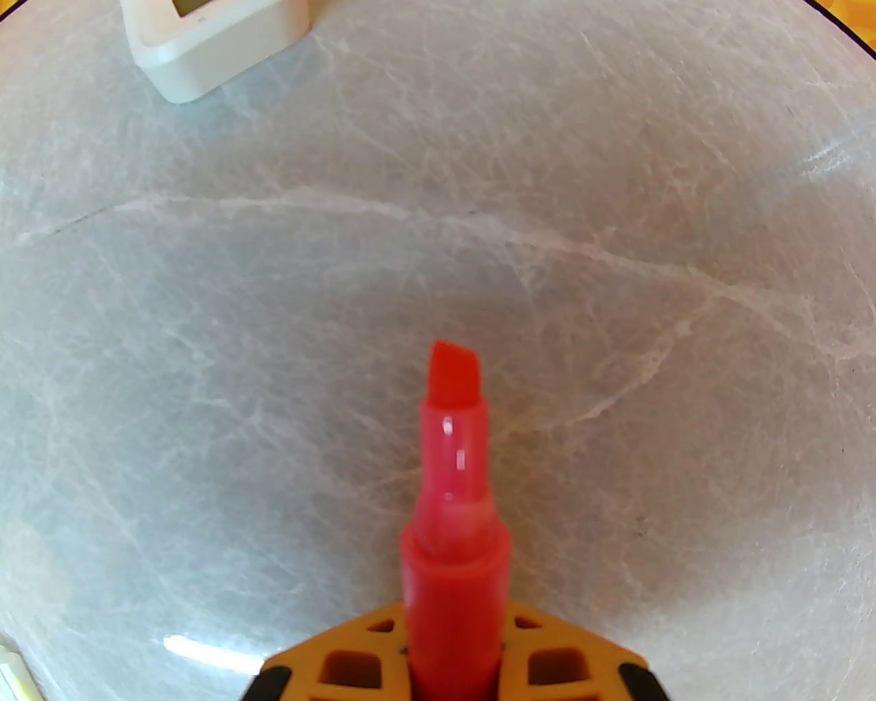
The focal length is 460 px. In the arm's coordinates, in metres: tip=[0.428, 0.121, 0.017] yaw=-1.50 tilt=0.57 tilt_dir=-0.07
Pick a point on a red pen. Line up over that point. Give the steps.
Red pen: at (442, 663)
Where the gripper would land: (452, 605)
Error right in the picture ~ -0.005 m
Error up in the picture ~ 0.004 m
Picture right, in the arm's axes = (cos(yaw), sin(yaw)) = (cos(-1.50), sin(-1.50)) = (0.071, -0.997)
Picture up, in the arm's axes = (-sin(yaw), cos(yaw)) = (0.997, 0.071)
Move = error right * picture right + error up * picture up = -0.005 * (0.071, -0.997) + 0.004 * (0.997, 0.071) = (0.004, 0.005) m
Goal = tip + move = (0.428, 0.121) + (0.004, 0.005) = (0.432, 0.126) m
Length of the move = sqrt(0.004**2 + 0.005**2) = 0.006 m
Already lined up (within 0.02 m)? 0.006 < 0.02, so yes
